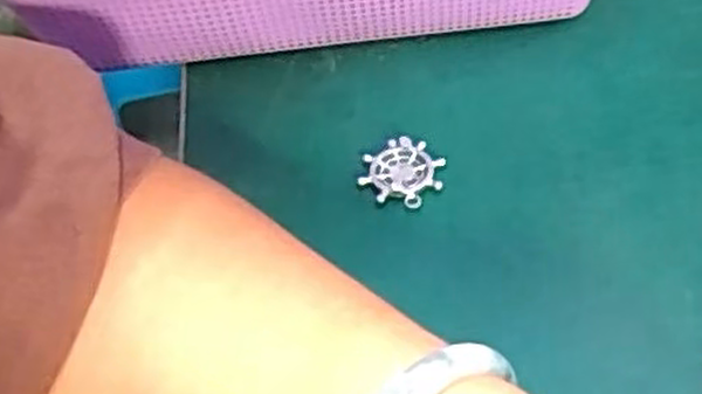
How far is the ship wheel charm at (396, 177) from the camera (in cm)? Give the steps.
Edges: (358, 174), (442, 174)
Physical size: about 3.4 cm
Apparent size = 442 - 358 = 84 px
Focal length: about 900 px
Depth = focal length * physical size / apparent size = 900 * 3.4 / 84 = 36.4 cm
